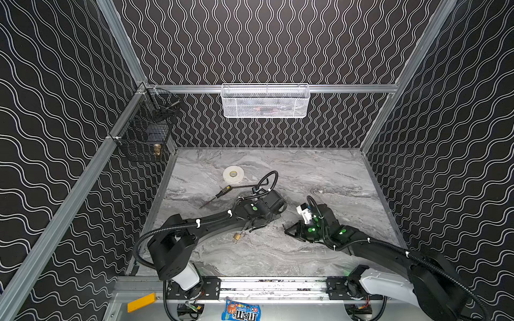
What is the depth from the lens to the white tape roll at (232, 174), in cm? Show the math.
Edges: (225, 181), (240, 167)
True span ≈ 11.5 cm
Span in the image = √((240 − 225)² + (181 − 167)²) = 21 px
Focal length ≈ 200 px
Depth = focal length × true span ÷ span in the image = 200 × 11.5 ÷ 21 = 109.5 cm
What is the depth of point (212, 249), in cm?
85.3
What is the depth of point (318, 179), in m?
1.085
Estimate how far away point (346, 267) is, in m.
0.809
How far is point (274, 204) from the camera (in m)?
0.642
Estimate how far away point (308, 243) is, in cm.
86.9
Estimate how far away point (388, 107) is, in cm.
100.3
